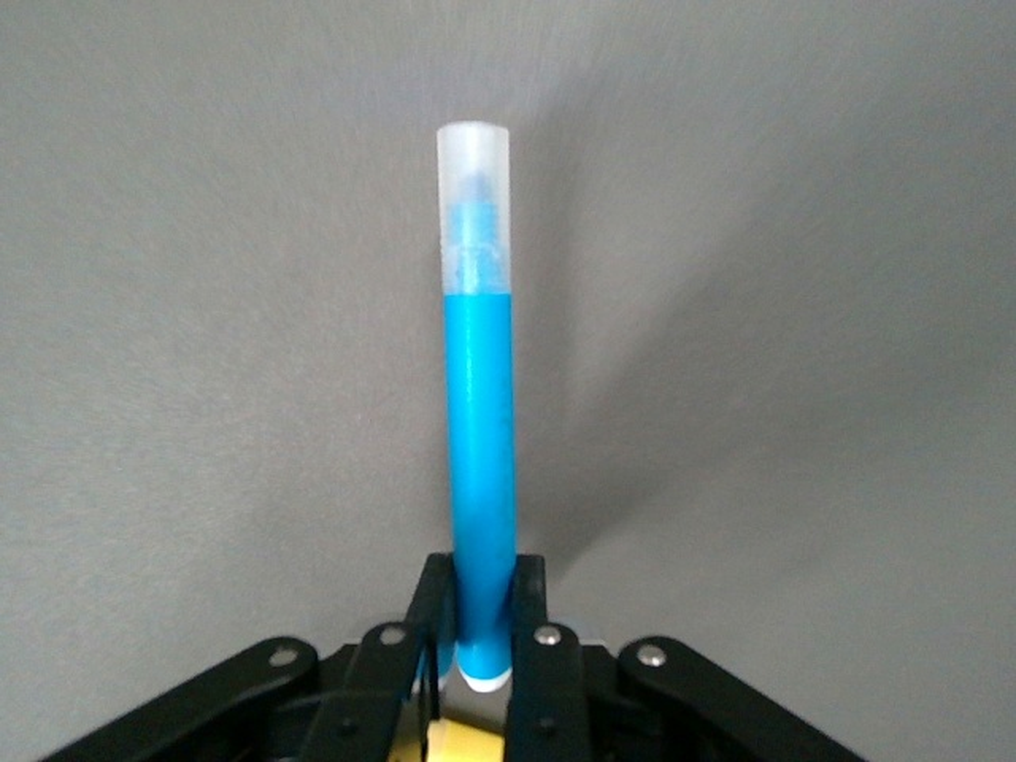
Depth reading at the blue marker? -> 0.135 metres.
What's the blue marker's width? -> 0.015 metres.
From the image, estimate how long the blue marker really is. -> 0.134 metres.
